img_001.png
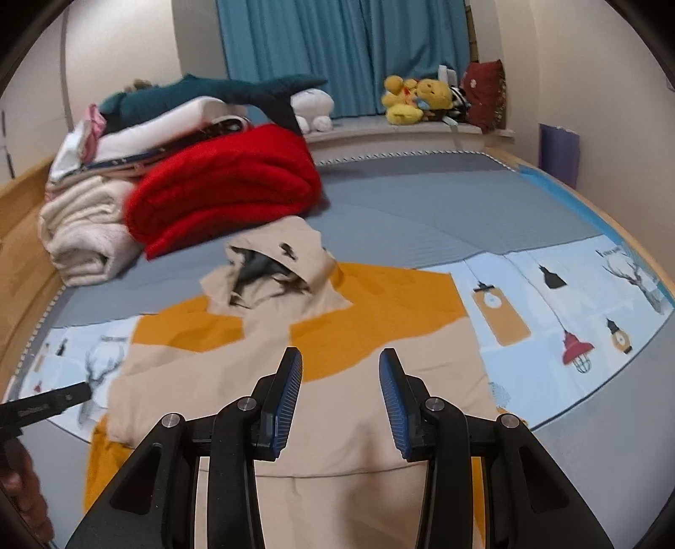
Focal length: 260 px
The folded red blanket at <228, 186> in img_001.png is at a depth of 560 millimetres.
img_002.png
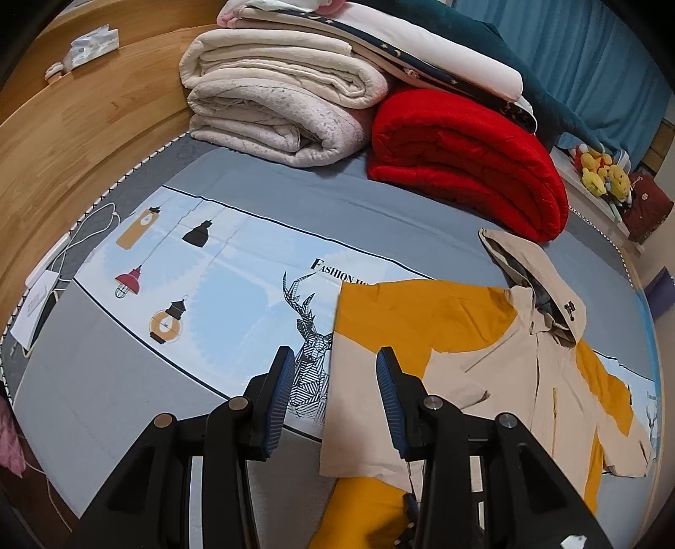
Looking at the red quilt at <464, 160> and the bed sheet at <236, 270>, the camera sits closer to the bed sheet.
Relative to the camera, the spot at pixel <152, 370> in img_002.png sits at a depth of 298 millimetres.
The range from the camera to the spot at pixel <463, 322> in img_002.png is 394 millimetres.
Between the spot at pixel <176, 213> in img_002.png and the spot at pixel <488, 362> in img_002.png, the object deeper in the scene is the spot at pixel <176, 213> in img_002.png.
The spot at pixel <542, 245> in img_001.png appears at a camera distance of 444 millimetres.
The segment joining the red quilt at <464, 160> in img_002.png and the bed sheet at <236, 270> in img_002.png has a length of 525 millimetres.
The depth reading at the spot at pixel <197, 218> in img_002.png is 470 millimetres.
